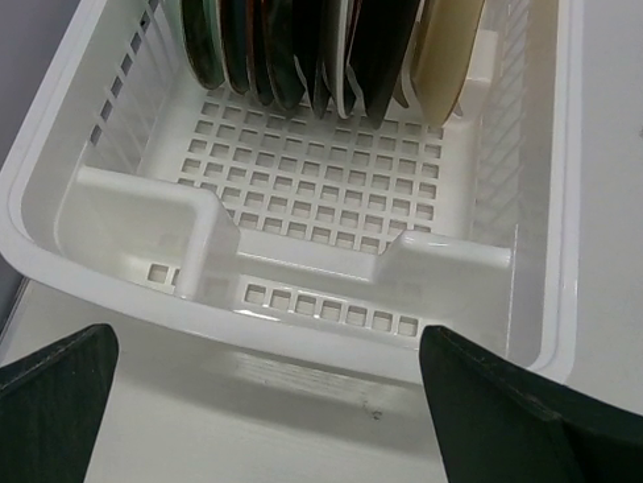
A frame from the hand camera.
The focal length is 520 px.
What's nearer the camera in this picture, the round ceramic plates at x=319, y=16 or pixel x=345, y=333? The round ceramic plates at x=319, y=16, I think.
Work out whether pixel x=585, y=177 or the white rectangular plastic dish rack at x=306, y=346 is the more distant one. My answer is pixel x=585, y=177.
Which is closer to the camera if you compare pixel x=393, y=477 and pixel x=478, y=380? The closer one is pixel x=478, y=380.
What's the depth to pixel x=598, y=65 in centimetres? Around 50.7 centimetres.
